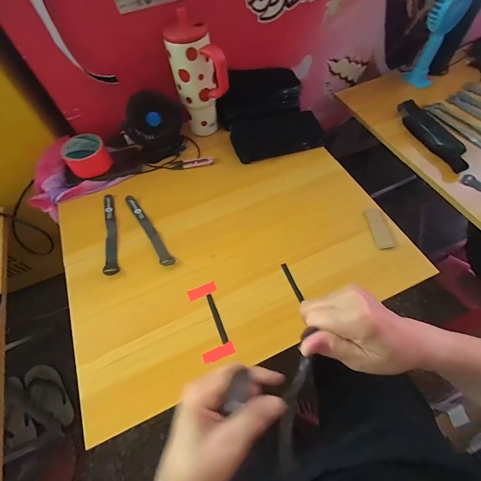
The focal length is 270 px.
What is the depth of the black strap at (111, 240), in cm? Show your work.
Endpoints: (111, 194), (111, 276)
True size ≈ 15.9 cm
Size in pixels = 276 - 194 = 82 px
Depth = focal length * true size / size in pixels = 270 * 15.9 / 82 = 52.4 cm
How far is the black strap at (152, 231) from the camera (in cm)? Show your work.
Endpoints: (126, 196), (170, 265)
True size ≈ 16.2 cm
Size in pixels = sqrt((170 - 126)^2 + (265 - 196)^2) = 82 px
Depth = focal length * true size / size in pixels = 270 * 16.2 / 82 = 53.3 cm
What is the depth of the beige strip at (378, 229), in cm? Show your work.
Endpoints: (372, 208), (388, 249)
True size ≈ 8.0 cm
Size in pixels = sqrt((388 - 372)^2 + (249 - 208)^2) = 44 px
Depth = focal length * true size / size in pixels = 270 * 8.0 / 44 = 49.1 cm
